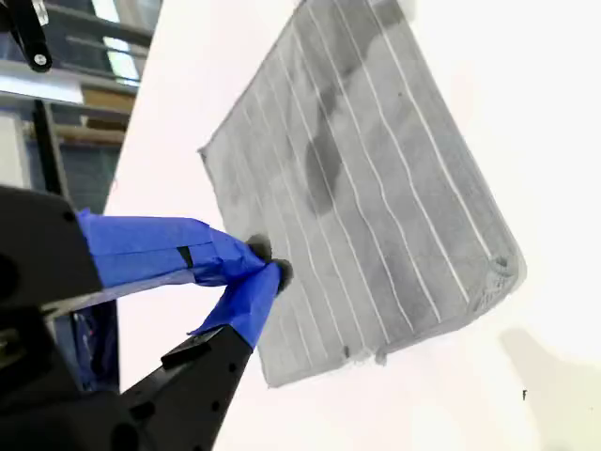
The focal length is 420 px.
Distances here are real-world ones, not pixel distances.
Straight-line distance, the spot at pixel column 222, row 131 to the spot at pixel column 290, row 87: 0.144 m.
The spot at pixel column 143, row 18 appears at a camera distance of 2.515 m.
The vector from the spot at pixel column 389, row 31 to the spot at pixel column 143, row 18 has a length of 2.650 m.
